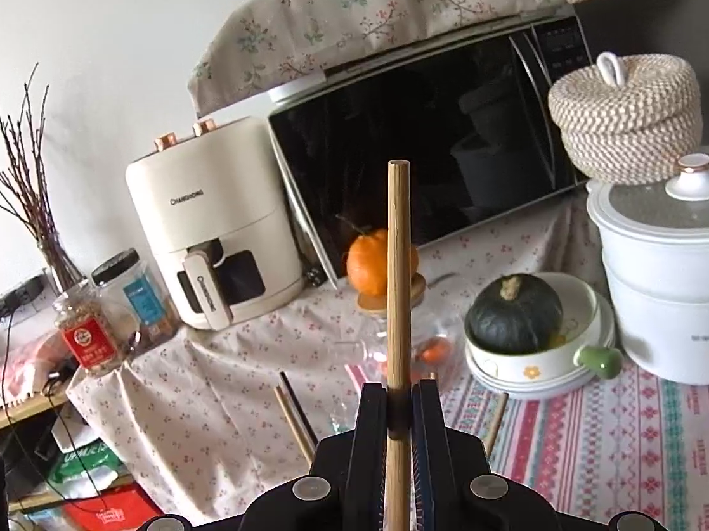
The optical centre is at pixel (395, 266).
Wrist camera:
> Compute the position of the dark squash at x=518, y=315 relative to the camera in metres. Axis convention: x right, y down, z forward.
(0.123, 0.050, 0.464)
